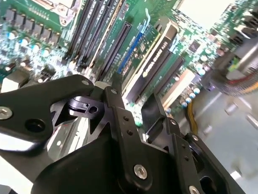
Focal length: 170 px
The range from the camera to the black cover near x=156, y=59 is 15.1 centimetres.
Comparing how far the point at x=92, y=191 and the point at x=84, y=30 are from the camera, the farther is the point at x=84, y=30.
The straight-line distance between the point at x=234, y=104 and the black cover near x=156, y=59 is 11.3 centimetres.
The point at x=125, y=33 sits 19.8 centimetres from the camera.
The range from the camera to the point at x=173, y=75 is 22.9 centimetres.
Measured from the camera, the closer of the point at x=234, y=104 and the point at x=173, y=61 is the point at x=234, y=104.
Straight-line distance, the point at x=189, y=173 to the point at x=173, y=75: 17.0 centimetres.
